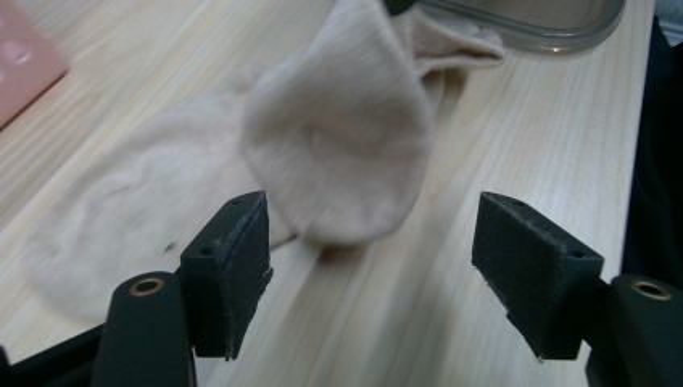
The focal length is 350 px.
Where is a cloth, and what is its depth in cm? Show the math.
Pixel: (195, 155)
Opposite edges: (62, 307), (495, 34)
Span in the image = √((495 - 62)² + (307 - 34)²) = 512 px
True span ≈ 21.9 cm
Distance from the camera = focal length · true span / span in the image = 350 · 21.9 / 512 = 15.0 cm
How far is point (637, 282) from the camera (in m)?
0.062
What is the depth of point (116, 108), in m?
0.167
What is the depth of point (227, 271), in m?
0.068
